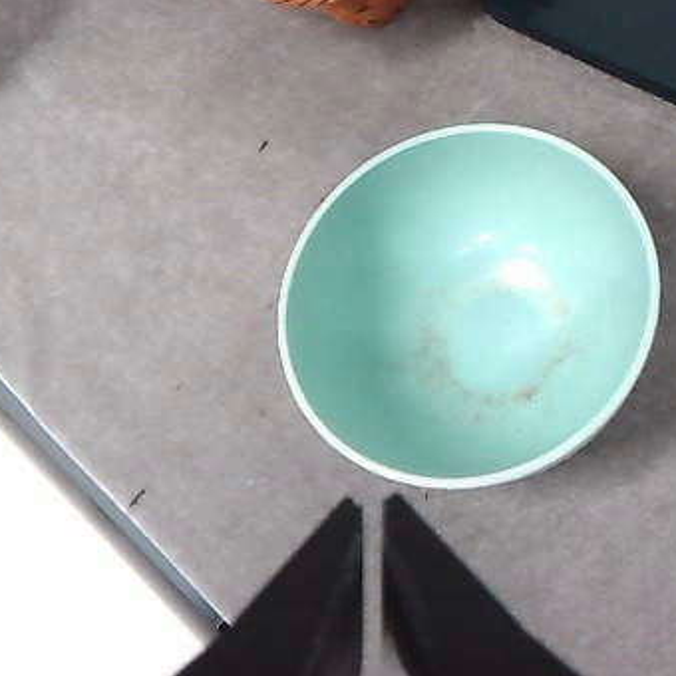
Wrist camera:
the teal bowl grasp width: 0.119 m
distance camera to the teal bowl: 0.332 m
